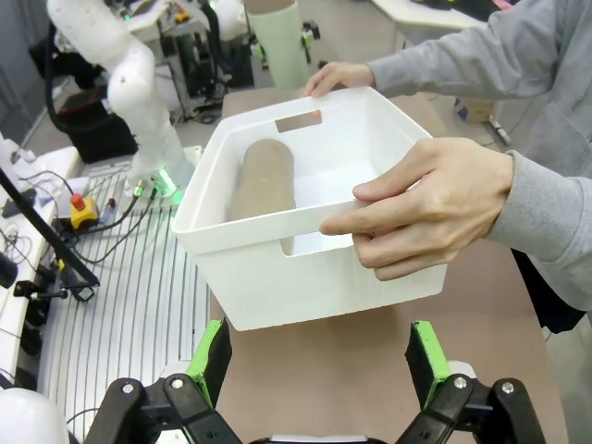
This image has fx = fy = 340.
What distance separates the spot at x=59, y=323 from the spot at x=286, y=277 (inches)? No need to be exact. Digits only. 29
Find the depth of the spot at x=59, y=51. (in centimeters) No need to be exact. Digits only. 197
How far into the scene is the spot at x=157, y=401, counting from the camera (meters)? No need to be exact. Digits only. 0.09
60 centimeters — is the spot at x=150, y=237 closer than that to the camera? Nope.
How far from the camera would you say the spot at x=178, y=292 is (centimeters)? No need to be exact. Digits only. 74
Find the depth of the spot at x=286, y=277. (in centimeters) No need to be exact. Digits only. 30
